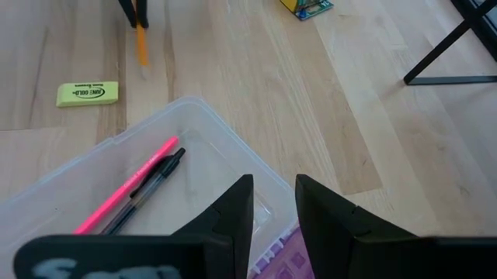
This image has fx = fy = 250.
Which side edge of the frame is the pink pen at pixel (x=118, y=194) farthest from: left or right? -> right
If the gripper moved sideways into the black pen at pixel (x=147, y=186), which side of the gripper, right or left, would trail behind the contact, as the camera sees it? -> right
